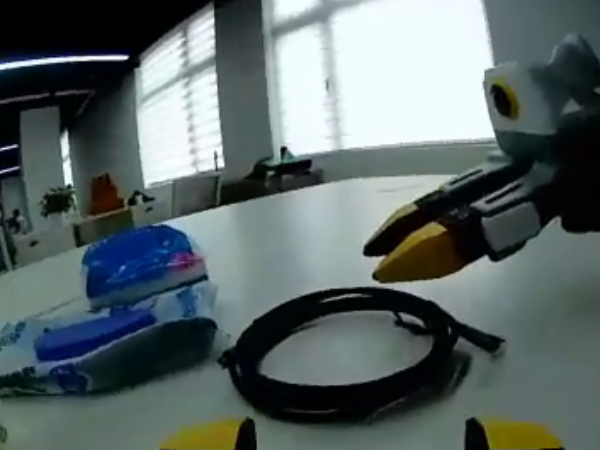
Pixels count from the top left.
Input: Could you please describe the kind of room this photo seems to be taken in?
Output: It appears to be an office-like indoor room with long ceiling lights.
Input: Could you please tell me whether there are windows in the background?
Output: Yes, there are bright windows in the background.
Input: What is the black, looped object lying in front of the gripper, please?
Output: A coiled black cable
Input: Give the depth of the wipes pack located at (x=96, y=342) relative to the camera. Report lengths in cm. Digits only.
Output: 21.1
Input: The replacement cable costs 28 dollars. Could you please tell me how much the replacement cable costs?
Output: The replacement cable costs 28 dollars.
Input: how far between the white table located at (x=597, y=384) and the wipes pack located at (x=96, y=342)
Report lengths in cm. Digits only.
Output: 30.1
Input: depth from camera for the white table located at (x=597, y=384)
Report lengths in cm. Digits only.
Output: 11.5
